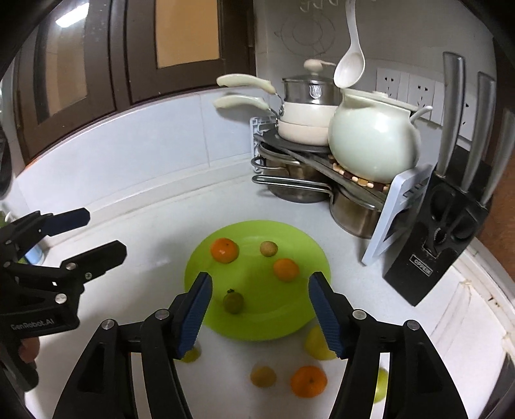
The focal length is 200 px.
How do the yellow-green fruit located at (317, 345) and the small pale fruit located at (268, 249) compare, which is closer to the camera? the yellow-green fruit
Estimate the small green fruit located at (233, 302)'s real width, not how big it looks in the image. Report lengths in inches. 1.1 in
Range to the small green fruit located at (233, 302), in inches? 9.4 in
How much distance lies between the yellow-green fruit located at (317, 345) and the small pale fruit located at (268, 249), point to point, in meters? 0.169 m
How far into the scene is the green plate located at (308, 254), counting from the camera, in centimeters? 31.2 cm
